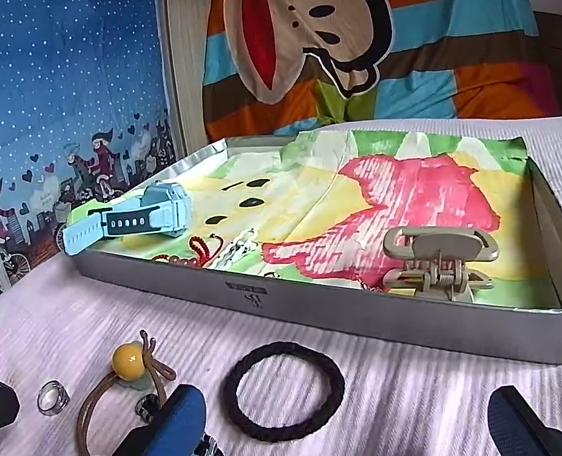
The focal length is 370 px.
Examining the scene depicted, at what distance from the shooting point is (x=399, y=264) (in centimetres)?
22.1

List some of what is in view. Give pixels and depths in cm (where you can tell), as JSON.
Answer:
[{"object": "blue watch", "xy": [140, 220], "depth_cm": 26.6}, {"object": "black hair tie", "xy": [286, 350]}, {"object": "grey tray", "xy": [352, 313], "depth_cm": 16.5}]

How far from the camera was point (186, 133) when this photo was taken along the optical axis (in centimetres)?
135.9

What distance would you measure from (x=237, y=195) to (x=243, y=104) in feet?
3.554

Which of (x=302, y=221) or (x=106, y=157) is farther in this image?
(x=106, y=157)

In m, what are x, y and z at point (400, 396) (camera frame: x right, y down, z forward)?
(0.048, 0.069, 0.137)

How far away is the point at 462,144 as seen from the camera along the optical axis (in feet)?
1.077

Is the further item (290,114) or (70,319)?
(290,114)

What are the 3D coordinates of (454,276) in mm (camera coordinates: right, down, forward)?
(82, 22, 163)

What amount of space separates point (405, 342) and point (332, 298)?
41 millimetres

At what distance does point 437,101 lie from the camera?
1.103 metres

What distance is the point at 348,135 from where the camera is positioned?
381 millimetres

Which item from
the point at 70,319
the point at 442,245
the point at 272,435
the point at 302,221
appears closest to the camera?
the point at 272,435

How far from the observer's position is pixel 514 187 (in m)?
0.276

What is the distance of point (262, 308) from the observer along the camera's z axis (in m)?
0.190

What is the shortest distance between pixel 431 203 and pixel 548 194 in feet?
0.318

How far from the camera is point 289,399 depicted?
0.486 feet

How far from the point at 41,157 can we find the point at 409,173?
846 mm
